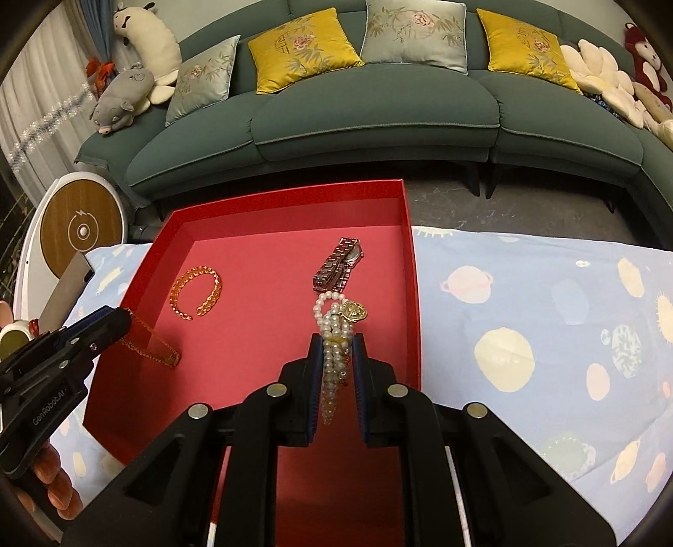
Operator: Tell me how far into the scene the point at (298, 350) sits, measured from the camera. Report lengths in cm. Roughly is fine. Say it as you would aloud.
Robot: Eighteen centimetres
Operator: How far does the point at (513, 135) lie from the point of view of this shot? Report lengths in cm. Roughly is fine. Say it as you would aloud.
Robot: Fifty-one centimetres
Operator: does the camera sit more than 40 centimetres from the point at (432, 266)
Robot: No
Operator: Say the depth of the point at (216, 195). Report lengths in cm. Roughly is fine. Say it as you would aloud.
Robot: One hundred twelve centimetres
Operator: Pick the farther one: the point at (311, 85) or the point at (391, 355).
Robot: The point at (311, 85)
Operator: Depth estimate for the point at (183, 136), please. Report lengths in cm. Roughly is fine. Say it as you would aloud.
Robot: Seventy-three centimetres
Operator: need distance the point at (311, 85) to the point at (216, 195)
Report lengths in cm. Roughly is fine. Say it as you would aloud.
Robot: Seventy-one centimetres
